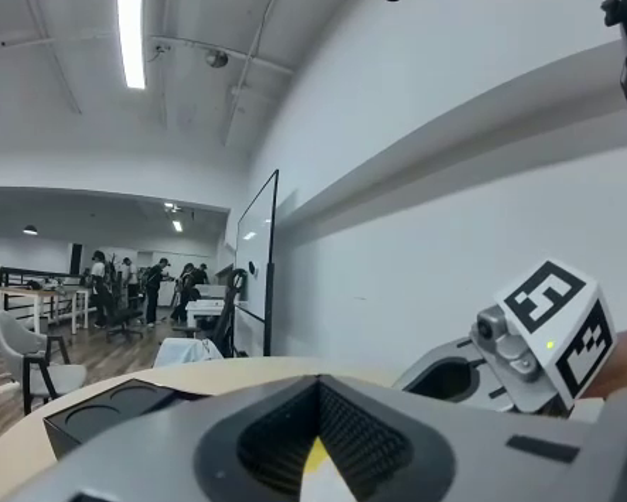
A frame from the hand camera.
Need to know if the spot at (374, 215) is further from the camera than the spot at (273, 310).
no

Checking: how far is the spot at (271, 168) from my camera right now? In cm, please. A rough figure will do.
193 cm

Range to the spot at (338, 365)? In cm, please. A rough figure will do.
74 cm

Relative to the spot at (507, 236), how far back does the spot at (436, 161) sit? In cm, please. A rough figure will do.
22 cm

Now find how far the spot at (273, 310) is from the spot at (338, 365). In cm, please. A rough figure will do.
117 cm

please estimate depth for the spot at (299, 248)
In cm, please. A rough figure will do.
154 cm

